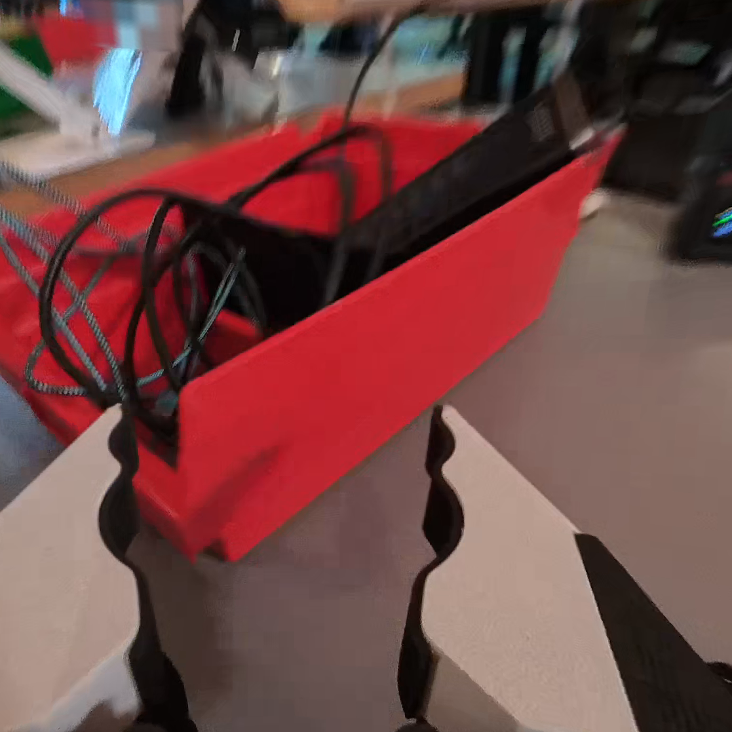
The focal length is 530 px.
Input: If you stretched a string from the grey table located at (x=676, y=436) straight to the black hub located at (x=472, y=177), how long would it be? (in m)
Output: The Euclidean distance from the grey table located at (x=676, y=436) to the black hub located at (x=472, y=177) measures 0.170 m.
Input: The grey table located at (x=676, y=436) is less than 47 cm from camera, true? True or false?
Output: true
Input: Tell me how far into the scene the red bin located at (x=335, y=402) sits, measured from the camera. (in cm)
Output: The z-distance from the camera to the red bin located at (x=335, y=402) is 21.0 cm.
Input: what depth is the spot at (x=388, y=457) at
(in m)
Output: The spot at (x=388, y=457) appears at a camera distance of 0.271 m.
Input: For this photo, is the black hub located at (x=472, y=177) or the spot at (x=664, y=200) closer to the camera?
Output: Of the black hub located at (x=472, y=177) and the spot at (x=664, y=200), nearest the camera position is the black hub located at (x=472, y=177).
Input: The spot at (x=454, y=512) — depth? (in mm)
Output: From where the picture was taken, the spot at (x=454, y=512) is about 97 mm away.
